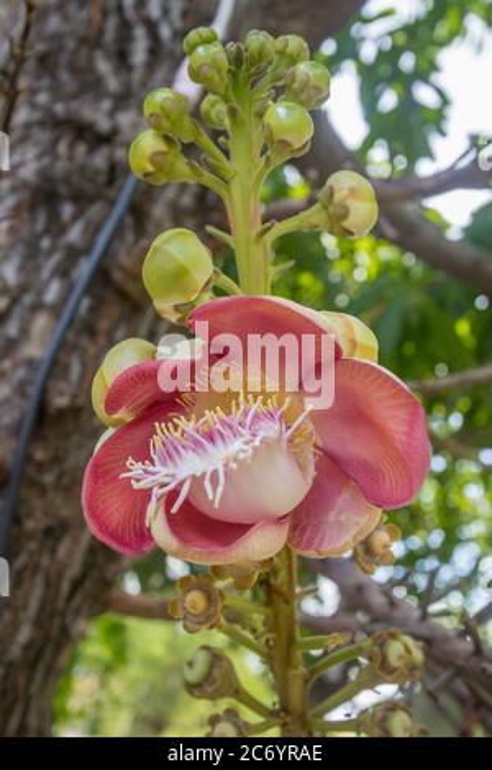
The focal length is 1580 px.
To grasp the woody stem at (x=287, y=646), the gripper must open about 8 mm.
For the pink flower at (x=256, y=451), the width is 101 mm.
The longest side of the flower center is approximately 55 mm.
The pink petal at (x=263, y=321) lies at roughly 447 mm from the camera.
